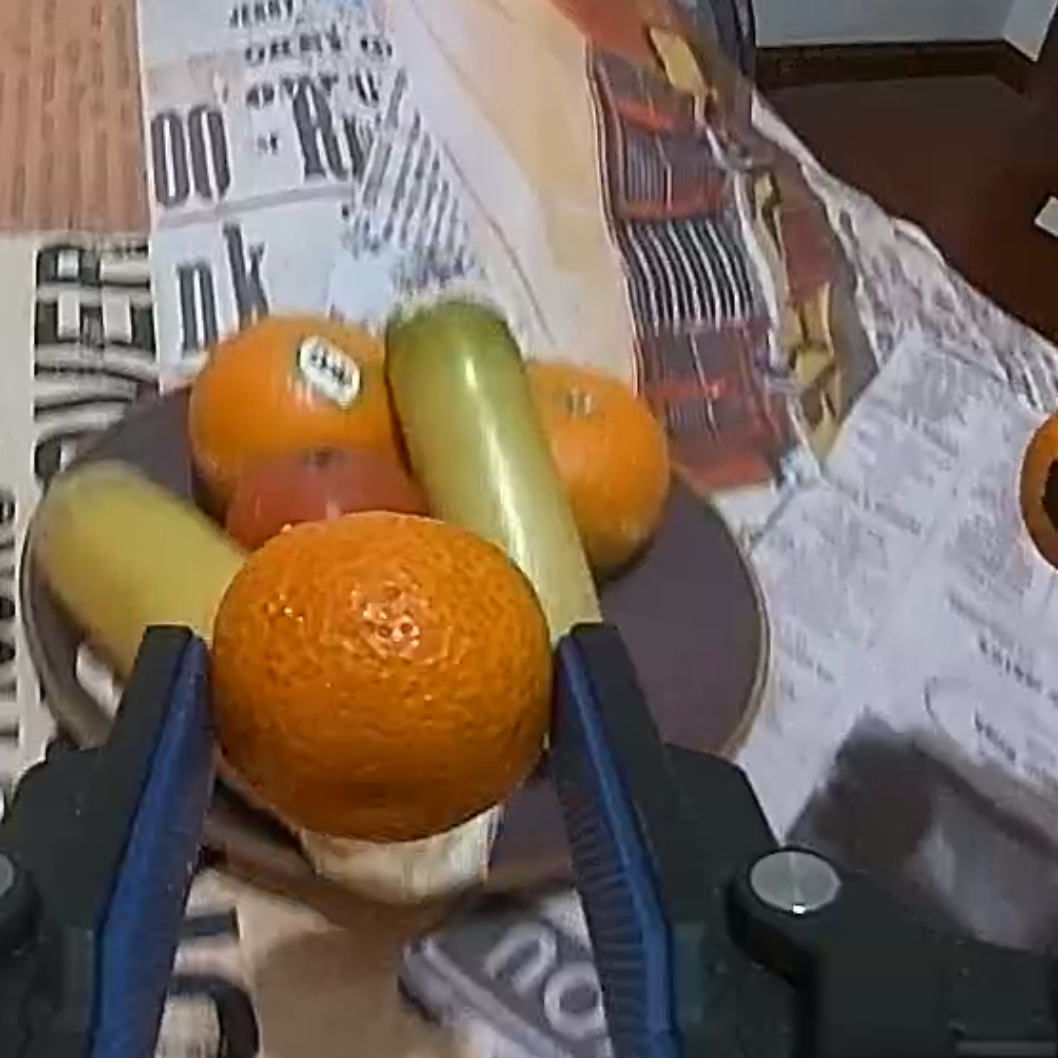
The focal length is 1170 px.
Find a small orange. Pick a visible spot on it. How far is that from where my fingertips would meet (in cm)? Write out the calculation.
Where the fingertips would meet: at (388, 666), depth ≈ 13.1 cm
Small orange: at (295, 383), depth ≈ 30.0 cm
Forward = object depth − fingertip depth = 30.0 − 13.1 = 16.9 cm
Right of the fingertips ≈ -2.4 cm
Down from the fingertips ≈ -2.9 cm
Straight-line distance = √(forward² + right² + down²) = √(16.9² + (-2.4)² + (-2.9)²) = 17.3 cm
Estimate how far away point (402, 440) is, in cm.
30.1
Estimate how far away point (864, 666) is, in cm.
30.6
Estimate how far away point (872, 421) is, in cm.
38.6
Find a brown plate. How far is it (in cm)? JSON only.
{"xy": [687, 607], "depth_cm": 30.8}
